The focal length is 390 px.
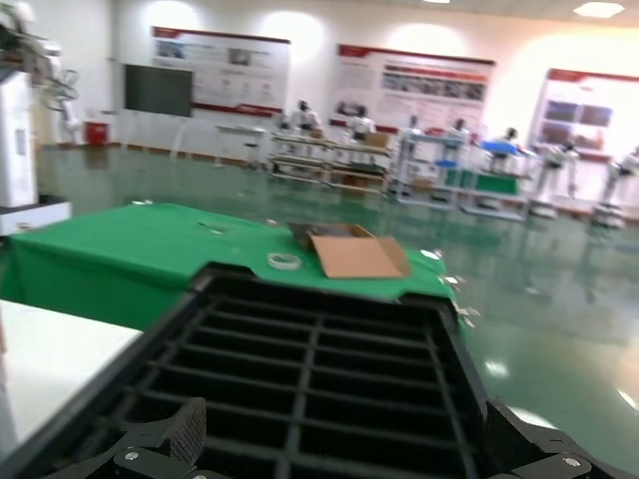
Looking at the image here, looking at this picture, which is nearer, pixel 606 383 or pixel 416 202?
pixel 606 383

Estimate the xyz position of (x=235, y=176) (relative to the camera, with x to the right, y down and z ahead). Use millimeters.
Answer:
(-1534, -1171, 6946)

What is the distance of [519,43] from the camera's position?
621.5 cm

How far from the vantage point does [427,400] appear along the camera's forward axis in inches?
15.25

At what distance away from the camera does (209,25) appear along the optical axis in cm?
705.9

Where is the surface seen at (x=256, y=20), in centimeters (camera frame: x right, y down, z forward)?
(-116.8, -395.6, 692.4)

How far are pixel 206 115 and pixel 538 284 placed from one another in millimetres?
6249

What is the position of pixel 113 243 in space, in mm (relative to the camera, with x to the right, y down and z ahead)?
(-582, 5, 1088)

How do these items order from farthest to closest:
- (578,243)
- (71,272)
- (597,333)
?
(578,243), (597,333), (71,272)

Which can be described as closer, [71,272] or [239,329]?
[239,329]

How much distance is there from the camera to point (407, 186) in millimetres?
6666

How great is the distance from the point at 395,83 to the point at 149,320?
6.671 m

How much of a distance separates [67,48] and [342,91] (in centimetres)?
479.6

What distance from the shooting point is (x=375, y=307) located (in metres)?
0.515

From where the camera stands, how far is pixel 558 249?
5.169 metres

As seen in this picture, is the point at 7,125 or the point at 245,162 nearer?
the point at 7,125

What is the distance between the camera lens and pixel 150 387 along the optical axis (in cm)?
35.2

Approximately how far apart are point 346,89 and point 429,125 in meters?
1.585

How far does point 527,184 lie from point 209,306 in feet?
22.566

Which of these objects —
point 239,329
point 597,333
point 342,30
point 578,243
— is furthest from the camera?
point 342,30

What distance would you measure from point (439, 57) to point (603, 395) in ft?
19.084

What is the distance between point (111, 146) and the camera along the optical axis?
759.3 centimetres

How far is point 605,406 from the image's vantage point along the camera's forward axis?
223.1cm
